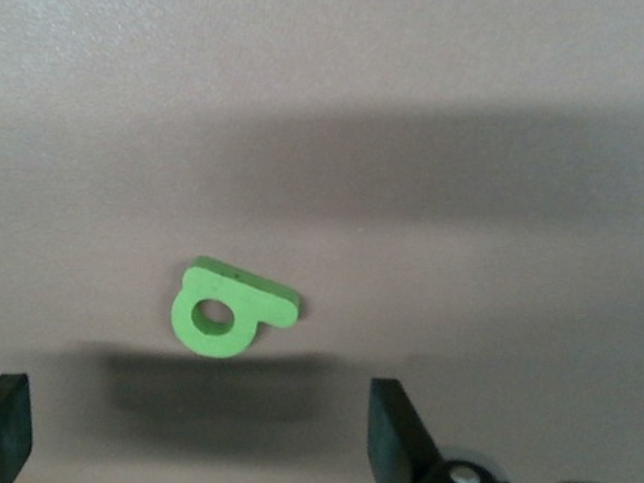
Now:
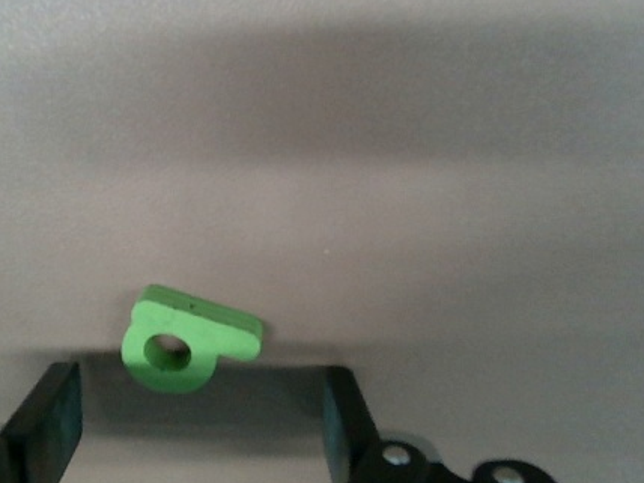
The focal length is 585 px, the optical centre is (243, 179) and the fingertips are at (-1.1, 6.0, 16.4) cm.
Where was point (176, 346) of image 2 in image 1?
[220, 315]
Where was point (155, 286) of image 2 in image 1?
[204, 257]
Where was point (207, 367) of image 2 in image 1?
[248, 331]
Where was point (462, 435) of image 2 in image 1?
[489, 431]
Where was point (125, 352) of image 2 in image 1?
[174, 315]
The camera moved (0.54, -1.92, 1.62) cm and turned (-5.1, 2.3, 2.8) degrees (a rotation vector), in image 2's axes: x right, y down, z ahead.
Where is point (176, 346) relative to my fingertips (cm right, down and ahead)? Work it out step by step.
Same point in image 1: (220, 315)
Lens distortion: small
With the camera's turn undone = (220, 315) rotated by (5.1, -2.3, -2.8) degrees = (202, 263)
Parallax in y = 263 - 346 = -83 px
Pixels from centre = 263 - 179 = 84 px
Depth = (focal length · move down - pixels from centre · move ahead) / parallax = (585 · (-1.92) - 84 · 1.62) / (-83) = (-1123.2 - 136.08) / (-83) = -1259.28 / (-83) = 15.2 cm
Right of the camera = (x - centre x) · depth / focal length = (176 - 243) · 15.2 / 585 = -1.7 cm
Down from the camera = (y - centre y) · depth / focal length = (346 - 179) · 15.2 / 585 = 4.3 cm
Offset = (right, down, depth) - fingertips = (-1.7, 4.3, 15.2) - (-1.1, 6.0, 16.4) = (-0.6, -1.7, -1.2) cm
Between the fingers? maybe
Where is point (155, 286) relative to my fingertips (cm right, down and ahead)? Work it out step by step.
Same point in image 1: (204, 257)
Lens distortion: small
With the camera's turn undone = (204, 257) rotated by (5.1, -2.3, -2.8) degrees = (183, 207)
Parallax in y = 207 - 286 = -79 px
Pixels from centre = 207 - 179 = 28 px
Depth = (focal length · move down - pixels from centre · move ahead) / parallax = (585 · (-1.92) - 28 · 1.62) / (-79) = (-1123.2 - 45.36) / (-79) = -1168.56 / (-79) = 14.8 cm
Right of the camera = (x - centre x) · depth / focal length = (155 - 243) · 14.8 / 585 = -2.2 cm
Down from the camera = (y - centre y) · depth / focal length = (286 - 179) · 14.8 / 585 = 2.7 cm
Offset = (right, down, depth) - fingertips = (-2.2, 2.7, 14.8) - (-1.1, 6.0, 16.4) = (-1.1, -3.3, -1.6) cm
Between the fingers? no
